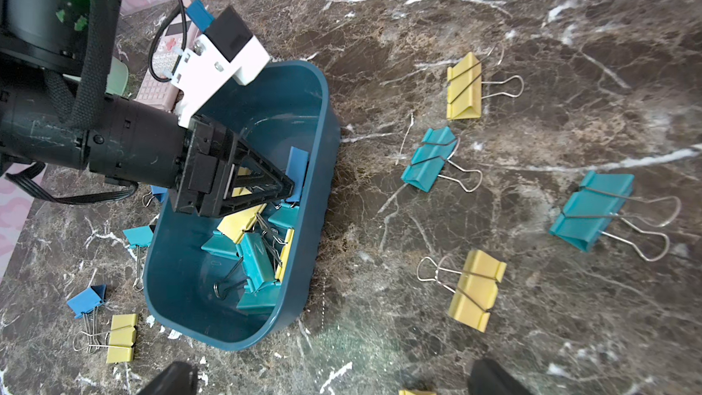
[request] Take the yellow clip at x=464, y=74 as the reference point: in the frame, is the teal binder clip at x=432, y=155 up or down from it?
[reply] Down.
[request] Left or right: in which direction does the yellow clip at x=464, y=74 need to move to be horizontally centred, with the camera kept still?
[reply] Left.
